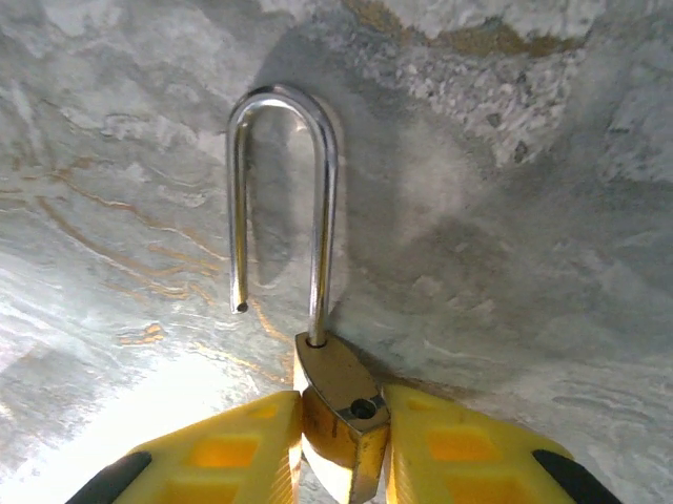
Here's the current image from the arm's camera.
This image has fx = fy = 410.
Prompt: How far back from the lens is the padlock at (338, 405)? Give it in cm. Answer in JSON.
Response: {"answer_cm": 8.2}

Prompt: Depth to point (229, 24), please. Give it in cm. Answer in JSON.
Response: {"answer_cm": 7.4}

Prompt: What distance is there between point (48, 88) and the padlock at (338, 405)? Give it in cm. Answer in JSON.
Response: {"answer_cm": 10.0}

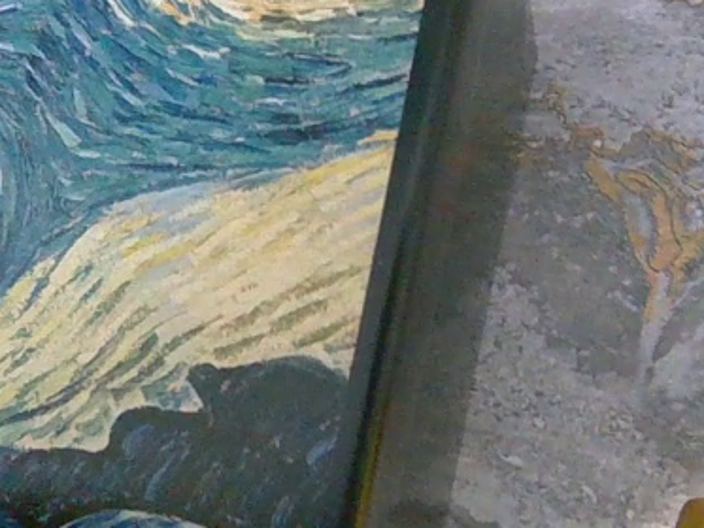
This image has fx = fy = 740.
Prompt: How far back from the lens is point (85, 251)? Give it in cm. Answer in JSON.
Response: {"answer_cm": 9.4}

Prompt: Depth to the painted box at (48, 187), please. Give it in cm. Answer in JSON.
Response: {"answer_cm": 9.7}

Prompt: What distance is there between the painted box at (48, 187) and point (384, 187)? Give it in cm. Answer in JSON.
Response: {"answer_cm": 4.6}

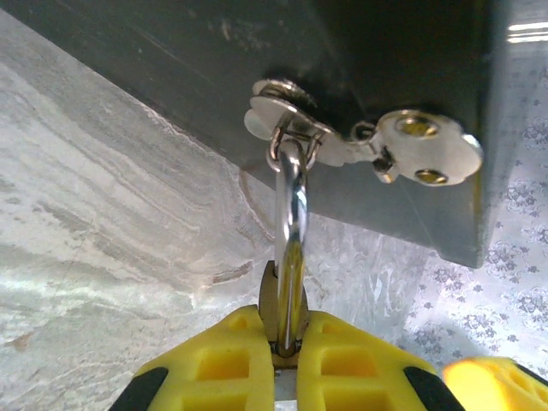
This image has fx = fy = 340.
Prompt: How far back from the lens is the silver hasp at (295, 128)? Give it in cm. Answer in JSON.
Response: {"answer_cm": 6.1}

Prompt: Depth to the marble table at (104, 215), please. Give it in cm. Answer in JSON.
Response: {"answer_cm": 9.3}

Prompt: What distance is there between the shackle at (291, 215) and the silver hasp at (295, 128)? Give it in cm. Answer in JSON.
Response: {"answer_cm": 1.6}

